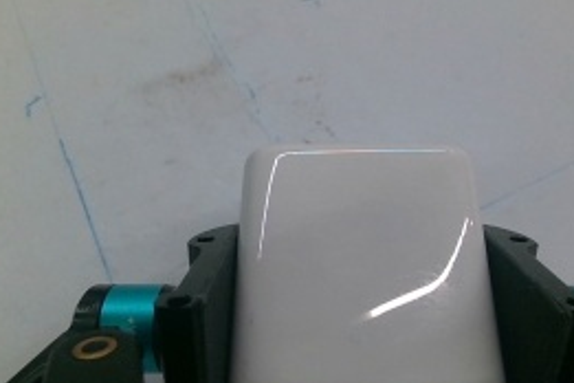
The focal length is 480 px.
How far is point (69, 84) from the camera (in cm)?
14.8
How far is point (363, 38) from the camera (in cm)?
14.8
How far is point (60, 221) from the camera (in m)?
0.128
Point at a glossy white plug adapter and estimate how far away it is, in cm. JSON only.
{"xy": [363, 318], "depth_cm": 7.7}
